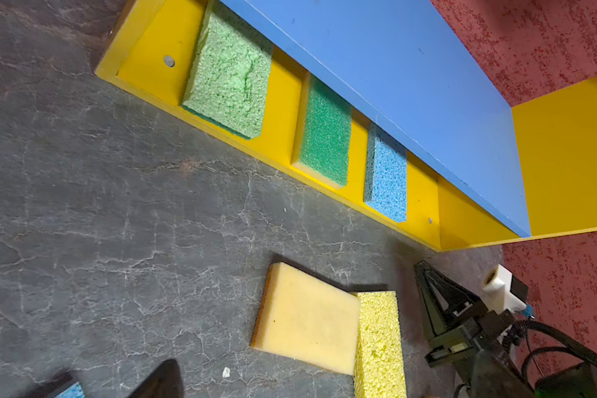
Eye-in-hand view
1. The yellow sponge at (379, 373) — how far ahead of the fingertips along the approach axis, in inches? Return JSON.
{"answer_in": 7.6}
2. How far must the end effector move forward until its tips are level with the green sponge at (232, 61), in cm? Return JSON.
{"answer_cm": 27.6}
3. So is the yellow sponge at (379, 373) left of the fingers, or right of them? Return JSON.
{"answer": "right"}
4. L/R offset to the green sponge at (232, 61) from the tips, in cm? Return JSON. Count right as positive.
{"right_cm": -8.4}
